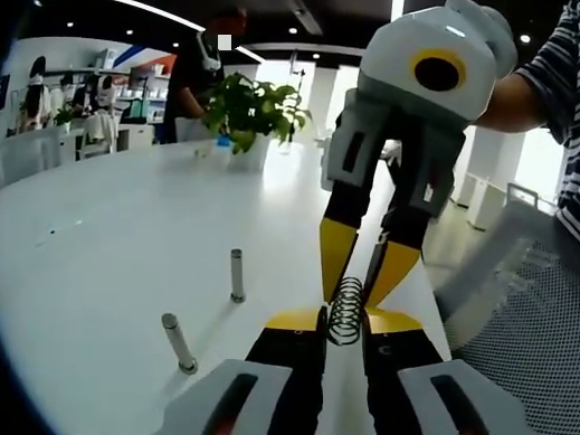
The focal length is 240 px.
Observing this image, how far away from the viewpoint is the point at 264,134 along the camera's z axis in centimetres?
70.9

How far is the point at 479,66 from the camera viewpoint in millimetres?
65

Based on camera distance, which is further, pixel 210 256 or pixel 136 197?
pixel 136 197

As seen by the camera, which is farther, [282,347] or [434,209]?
[434,209]

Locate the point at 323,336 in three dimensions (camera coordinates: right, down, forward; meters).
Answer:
(0.013, 0.052, 0.093)

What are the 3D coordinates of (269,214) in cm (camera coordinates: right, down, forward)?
(-3.9, -0.6, 46.3)

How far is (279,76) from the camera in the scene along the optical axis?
4.31 m

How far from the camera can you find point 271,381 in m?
0.06

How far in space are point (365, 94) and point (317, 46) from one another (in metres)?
4.50

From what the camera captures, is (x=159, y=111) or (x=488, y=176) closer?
(x=488, y=176)

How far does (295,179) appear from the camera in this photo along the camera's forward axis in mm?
749

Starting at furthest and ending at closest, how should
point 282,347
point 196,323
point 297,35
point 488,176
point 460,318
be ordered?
1. point 297,35
2. point 488,176
3. point 460,318
4. point 196,323
5. point 282,347

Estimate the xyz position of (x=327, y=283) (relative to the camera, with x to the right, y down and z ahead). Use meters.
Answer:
(0.020, 0.036, 0.123)

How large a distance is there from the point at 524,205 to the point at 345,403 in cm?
28.8

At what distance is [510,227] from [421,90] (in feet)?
0.76

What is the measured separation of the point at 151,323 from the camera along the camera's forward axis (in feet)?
0.59

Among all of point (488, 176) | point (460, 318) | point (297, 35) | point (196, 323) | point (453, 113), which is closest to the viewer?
point (453, 113)

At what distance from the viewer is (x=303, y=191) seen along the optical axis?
2.093 ft

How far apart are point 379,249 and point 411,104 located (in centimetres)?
8.7

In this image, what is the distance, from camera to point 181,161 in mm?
787

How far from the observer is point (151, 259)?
0.886 ft

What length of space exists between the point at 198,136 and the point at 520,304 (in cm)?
146.1

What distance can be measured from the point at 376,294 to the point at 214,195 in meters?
0.47
